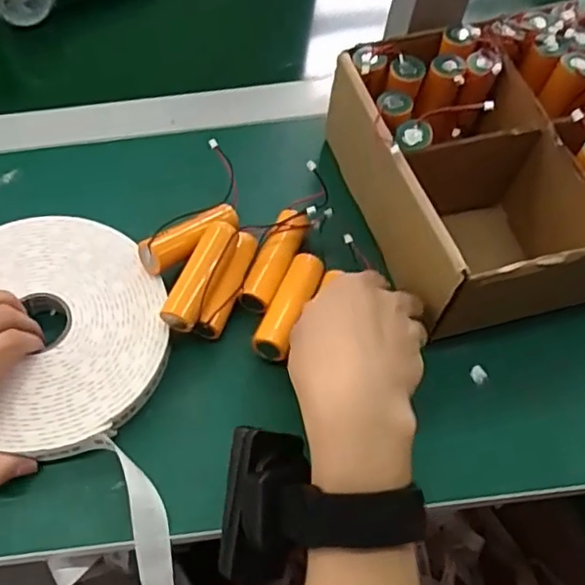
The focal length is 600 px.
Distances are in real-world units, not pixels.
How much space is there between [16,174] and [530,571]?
0.771m

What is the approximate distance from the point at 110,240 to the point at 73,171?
3.89 inches

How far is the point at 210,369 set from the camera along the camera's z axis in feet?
1.181

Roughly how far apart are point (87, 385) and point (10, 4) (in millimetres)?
368

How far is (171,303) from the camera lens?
344 mm

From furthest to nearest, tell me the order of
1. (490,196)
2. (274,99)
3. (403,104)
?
(274,99)
(490,196)
(403,104)

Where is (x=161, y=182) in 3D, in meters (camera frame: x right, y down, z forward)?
(-0.109, -0.083, 0.473)

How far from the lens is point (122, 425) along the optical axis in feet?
1.097

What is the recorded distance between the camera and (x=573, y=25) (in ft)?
1.407

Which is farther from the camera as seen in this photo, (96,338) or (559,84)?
(559,84)

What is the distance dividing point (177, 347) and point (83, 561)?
13.9 centimetres

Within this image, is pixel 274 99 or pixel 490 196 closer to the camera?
pixel 490 196

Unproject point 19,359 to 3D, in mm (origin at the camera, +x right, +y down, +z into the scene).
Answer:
(-158, 40, 318)

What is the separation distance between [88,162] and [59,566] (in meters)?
0.292

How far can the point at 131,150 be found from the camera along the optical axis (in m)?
0.456

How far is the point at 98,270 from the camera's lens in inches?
14.50

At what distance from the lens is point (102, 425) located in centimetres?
31.6

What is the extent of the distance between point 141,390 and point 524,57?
1.060 feet

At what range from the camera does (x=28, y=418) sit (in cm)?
31.2

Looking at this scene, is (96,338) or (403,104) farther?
(403,104)

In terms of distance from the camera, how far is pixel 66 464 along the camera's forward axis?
32.2cm

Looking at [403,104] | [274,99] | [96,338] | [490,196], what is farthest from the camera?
[274,99]

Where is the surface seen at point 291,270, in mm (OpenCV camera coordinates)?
(-6, -10, 384)
